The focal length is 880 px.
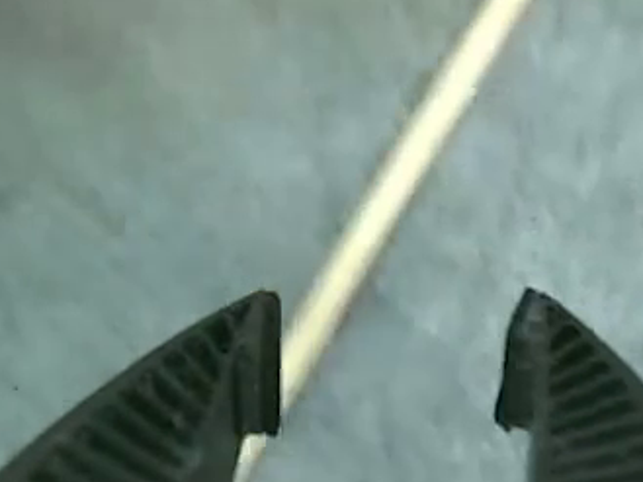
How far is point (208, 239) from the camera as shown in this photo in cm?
16.9

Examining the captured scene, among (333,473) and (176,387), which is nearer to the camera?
(176,387)

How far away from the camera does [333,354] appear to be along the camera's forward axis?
16.1 centimetres

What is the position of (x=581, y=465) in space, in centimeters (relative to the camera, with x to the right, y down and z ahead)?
(2.7, 2.3, 9.4)

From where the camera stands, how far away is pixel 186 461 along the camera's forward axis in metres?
0.10

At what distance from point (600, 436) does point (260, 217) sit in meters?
0.08

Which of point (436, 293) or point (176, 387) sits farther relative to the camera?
point (436, 293)

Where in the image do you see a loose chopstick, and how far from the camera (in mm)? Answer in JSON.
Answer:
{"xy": [468, 75], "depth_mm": 159}

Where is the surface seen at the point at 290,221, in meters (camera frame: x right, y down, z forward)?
(-0.006, -0.004, 0.165)

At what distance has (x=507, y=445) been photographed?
0.15m

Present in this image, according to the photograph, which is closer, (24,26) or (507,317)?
(507,317)

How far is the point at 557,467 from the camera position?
9.4 cm

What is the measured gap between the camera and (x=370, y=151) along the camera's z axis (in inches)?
6.39

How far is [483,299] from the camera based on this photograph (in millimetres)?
155

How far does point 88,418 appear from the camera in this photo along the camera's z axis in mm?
101

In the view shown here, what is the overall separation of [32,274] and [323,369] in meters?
0.06

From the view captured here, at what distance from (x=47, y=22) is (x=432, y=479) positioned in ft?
0.39

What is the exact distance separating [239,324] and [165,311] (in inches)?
2.01
